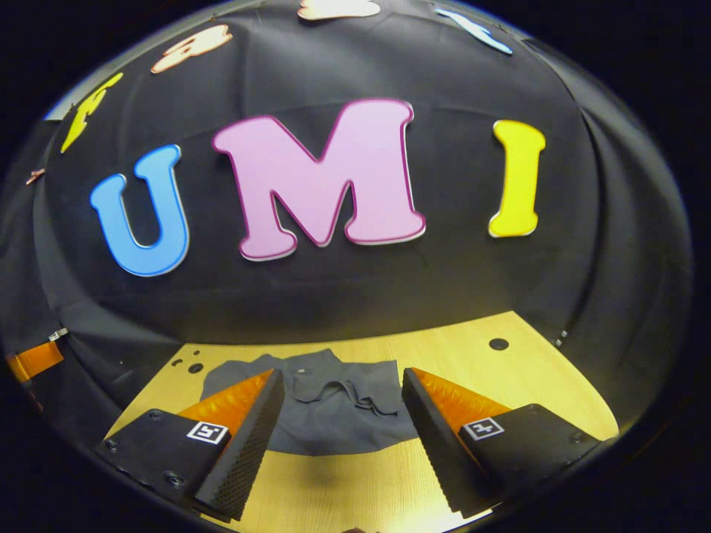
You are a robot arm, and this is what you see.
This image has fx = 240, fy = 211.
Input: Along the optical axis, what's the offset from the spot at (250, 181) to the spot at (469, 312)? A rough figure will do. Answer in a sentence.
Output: That's about 0.24 m.
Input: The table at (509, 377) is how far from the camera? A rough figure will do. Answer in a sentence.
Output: Its depth is about 0.40 m.
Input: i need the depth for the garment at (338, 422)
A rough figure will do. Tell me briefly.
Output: Approximately 0.36 m.
